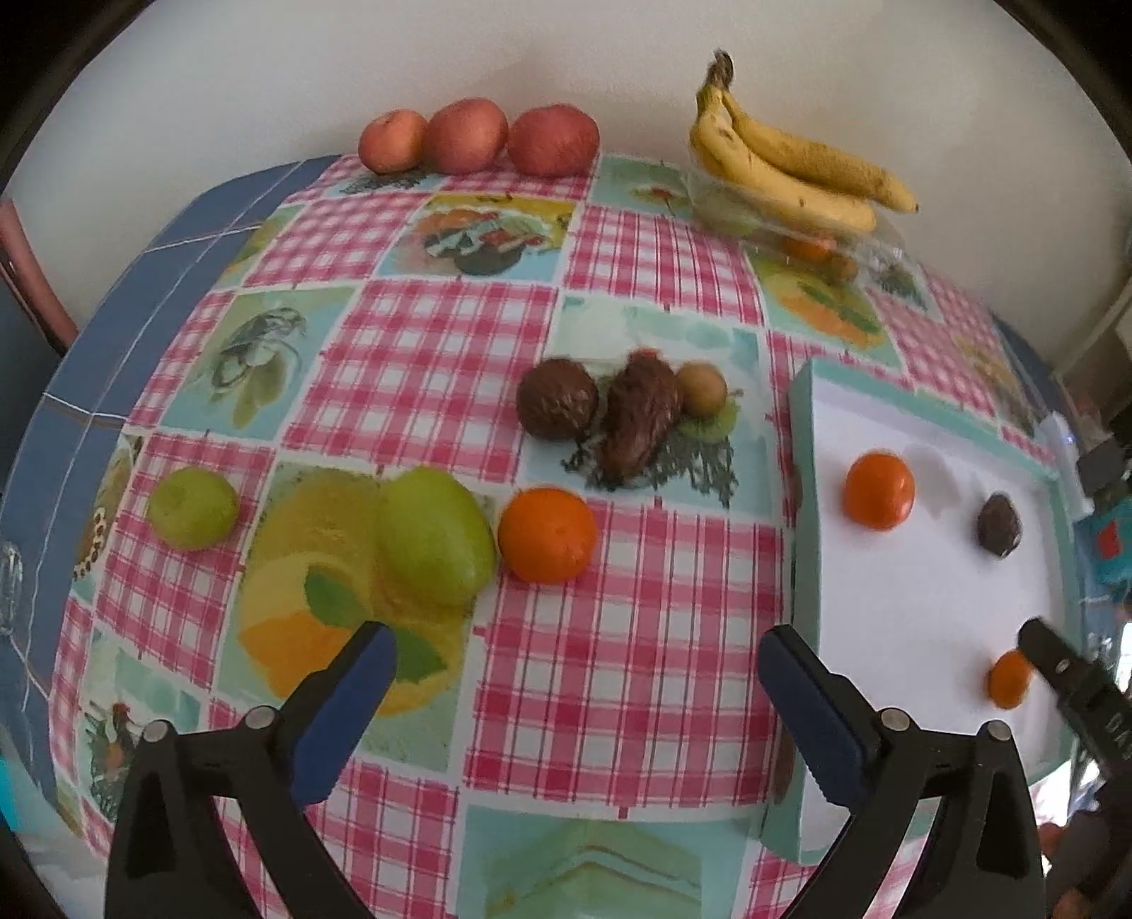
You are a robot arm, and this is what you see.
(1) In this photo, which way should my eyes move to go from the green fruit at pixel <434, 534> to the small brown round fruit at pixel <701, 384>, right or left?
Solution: right
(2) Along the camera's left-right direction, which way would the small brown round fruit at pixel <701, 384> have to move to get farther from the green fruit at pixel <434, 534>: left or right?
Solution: right
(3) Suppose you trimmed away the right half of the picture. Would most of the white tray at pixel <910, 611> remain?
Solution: no
